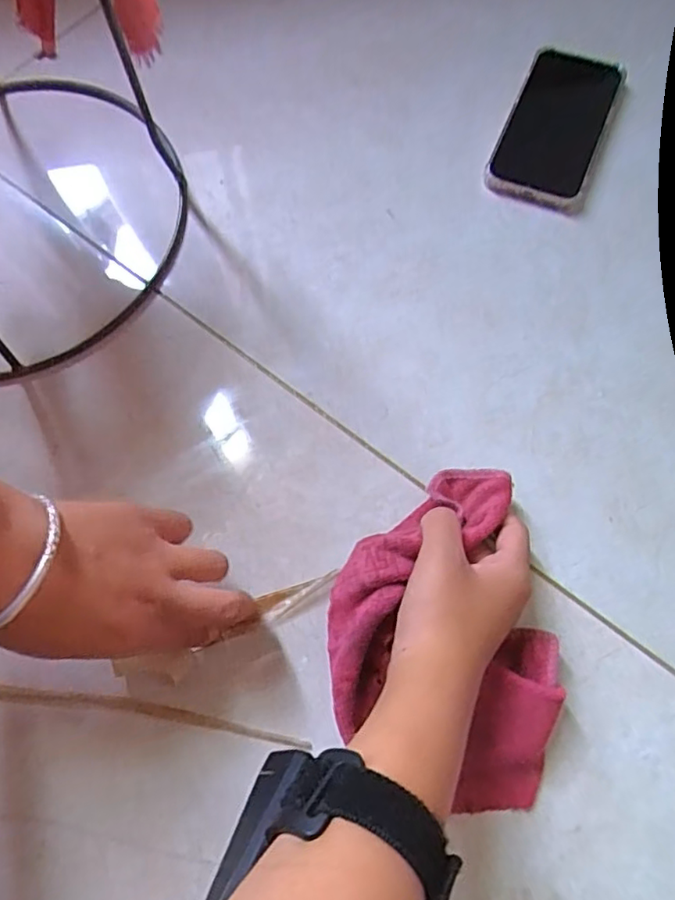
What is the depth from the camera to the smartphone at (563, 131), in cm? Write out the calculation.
Edge pixels: (579, 54), (527, 200)
Physical span across the line of sight ≈ 11.9 cm
Span in pixels = sqrt((579 - 527)^2 + (200 - 54)^2) = 155 px
Focal length ≈ 590 px
Depth = focal length * physical span / span in pixels = 590 * 11.9 / 155 = 45.3 cm
